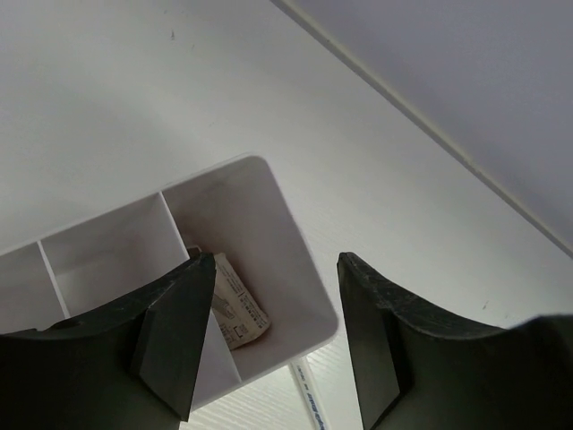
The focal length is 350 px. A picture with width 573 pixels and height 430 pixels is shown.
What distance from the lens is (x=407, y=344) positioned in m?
0.064

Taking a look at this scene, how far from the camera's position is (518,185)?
1.860ft

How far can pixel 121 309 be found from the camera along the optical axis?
0.279 ft

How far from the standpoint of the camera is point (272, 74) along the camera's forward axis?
0.376 m

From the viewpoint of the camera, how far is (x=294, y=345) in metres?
0.169

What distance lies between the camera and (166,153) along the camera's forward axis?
0.289m

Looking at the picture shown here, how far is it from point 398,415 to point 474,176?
52.4cm

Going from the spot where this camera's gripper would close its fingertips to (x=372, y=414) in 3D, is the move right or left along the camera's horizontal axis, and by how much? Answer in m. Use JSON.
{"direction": "right", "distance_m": 0.028}

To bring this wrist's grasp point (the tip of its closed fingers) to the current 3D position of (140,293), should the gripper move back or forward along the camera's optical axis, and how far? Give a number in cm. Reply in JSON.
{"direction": "back", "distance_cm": 5.2}

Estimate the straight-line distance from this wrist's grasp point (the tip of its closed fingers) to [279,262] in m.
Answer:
0.033

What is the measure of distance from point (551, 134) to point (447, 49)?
195 millimetres

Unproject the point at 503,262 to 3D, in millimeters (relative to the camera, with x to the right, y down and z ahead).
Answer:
(302, 60, 488)

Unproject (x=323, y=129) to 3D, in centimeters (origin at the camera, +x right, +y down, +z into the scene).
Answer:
(3.8, -10.1, 38.9)

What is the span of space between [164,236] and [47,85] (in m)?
0.189

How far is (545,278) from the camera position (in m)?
0.534

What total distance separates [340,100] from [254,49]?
0.378 feet

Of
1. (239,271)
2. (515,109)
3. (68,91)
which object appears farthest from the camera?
(515,109)

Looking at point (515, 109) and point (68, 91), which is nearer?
point (68, 91)

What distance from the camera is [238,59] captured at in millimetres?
358

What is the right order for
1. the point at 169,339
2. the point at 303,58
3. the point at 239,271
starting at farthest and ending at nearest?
the point at 303,58 → the point at 239,271 → the point at 169,339

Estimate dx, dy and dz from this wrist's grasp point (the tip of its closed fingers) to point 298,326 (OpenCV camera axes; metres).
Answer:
(0.011, 0.038, 0.030)

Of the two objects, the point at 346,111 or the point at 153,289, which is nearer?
the point at 153,289

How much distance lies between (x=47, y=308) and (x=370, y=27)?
1.490 ft

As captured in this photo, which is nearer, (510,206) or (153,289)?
(153,289)

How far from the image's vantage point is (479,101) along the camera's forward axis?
18.66 inches

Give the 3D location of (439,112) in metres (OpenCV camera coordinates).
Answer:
(0.220, -0.158, 0.510)

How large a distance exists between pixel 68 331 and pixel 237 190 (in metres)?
0.129
